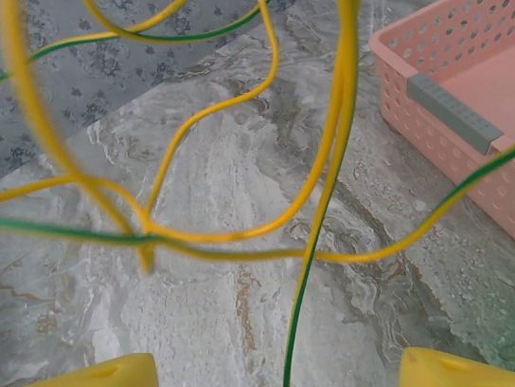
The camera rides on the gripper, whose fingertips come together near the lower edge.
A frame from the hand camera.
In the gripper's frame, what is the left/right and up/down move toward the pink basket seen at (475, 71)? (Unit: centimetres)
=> 20.1 cm to the right; 5.7 cm up
